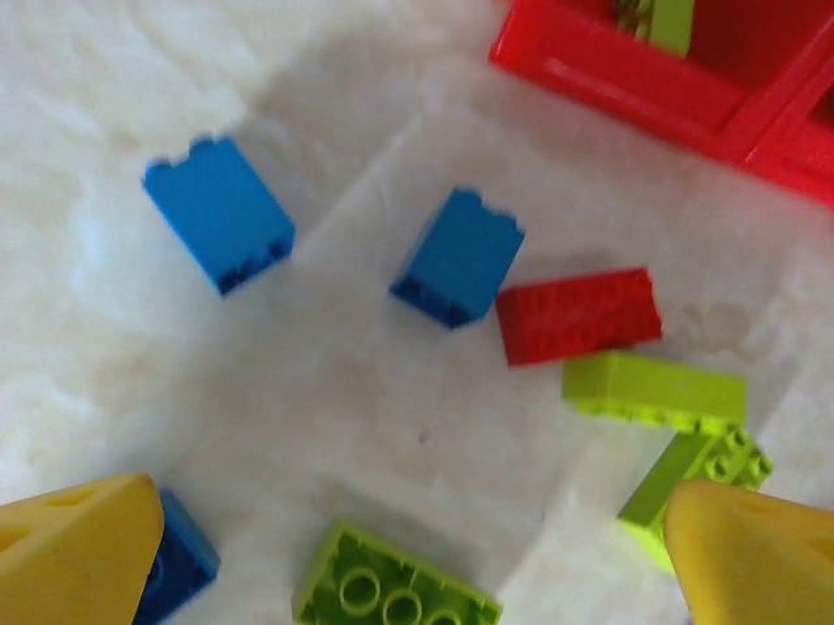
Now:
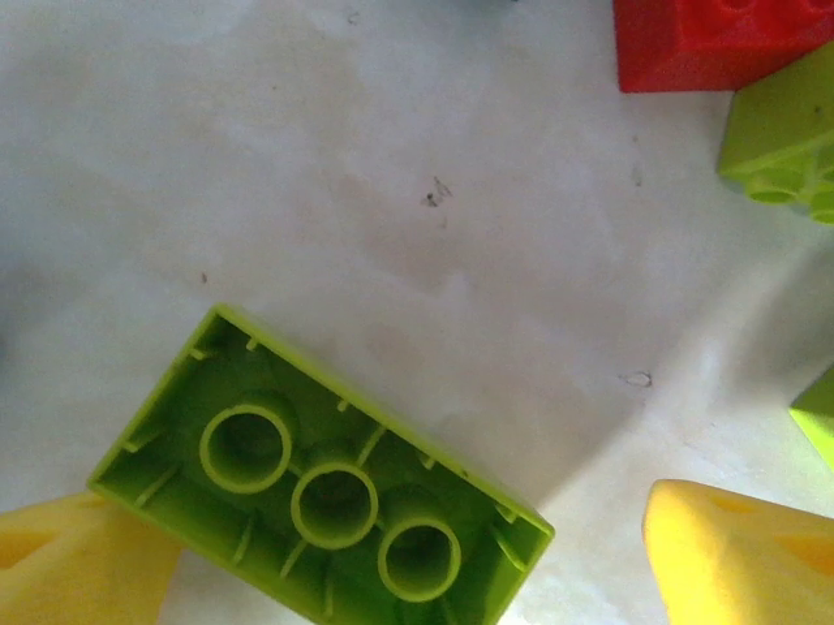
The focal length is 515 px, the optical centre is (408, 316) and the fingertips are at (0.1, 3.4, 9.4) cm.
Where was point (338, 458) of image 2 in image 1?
[402, 590]
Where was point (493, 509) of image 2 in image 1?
[473, 602]
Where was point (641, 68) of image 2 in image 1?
[517, 356]
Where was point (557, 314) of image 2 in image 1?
[491, 488]
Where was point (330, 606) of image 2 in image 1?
out of view
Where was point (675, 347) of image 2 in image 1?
[554, 494]
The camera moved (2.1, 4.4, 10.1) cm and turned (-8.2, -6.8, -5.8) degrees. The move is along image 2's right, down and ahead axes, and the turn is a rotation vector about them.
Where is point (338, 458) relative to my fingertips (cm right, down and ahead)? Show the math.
In image 1: (402, 590)
Lens distortion: small
Without the rotation = (402, 590) rotated by (8.2, 6.8, 5.8) degrees = (439, 503)
Disparity in x = 439 - 338 = 101 px
Pixels from centre = 439 - 408 = 31 px
Depth = (focal length · move right - pixels from centre · move ahead) / disparity = (515 · 2.1 - 31 · 10.1) / 101 = (1081.5 - 313.1) / 101 = 768.4 / 101 = 7.6 cm
Right of the camera = (x - centre x) · depth / focal length = (338 - 408) · 7.6 / 515 = -1.0 cm
Down from the camera = (y - centre y) · depth / focal length = (458 - 316) · 7.6 / 515 = 2.1 cm
Offset = (right, down, depth) - fingertips = (-1.0, 2.1, 7.6) - (0.1, 3.4, 9.4) = (-1.1, -1.3, -1.8) cm
Would the fingertips close on that exact spot? no
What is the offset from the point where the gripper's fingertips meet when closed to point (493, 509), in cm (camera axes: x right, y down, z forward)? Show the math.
In image 1: (473, 602)
Lens distortion: small, but the point shifts too little to triangulate reliably
Estimated depth ≈ 9.4 cm
Right of the camera = (x - centre x) · depth / focal length = (493 - 408) · 9.4 / 515 = 1.6 cm
Down from the camera = (y - centre y) · depth / focal length = (509 - 316) · 9.4 / 515 = 3.5 cm
Offset = (right, down, depth) - fingertips = (1.6, 3.5, 9.4) - (0.1, 3.4, 9.4) = (1.5, 0.1, 0.0) cm
Would the fingertips close on that exact spot? yes
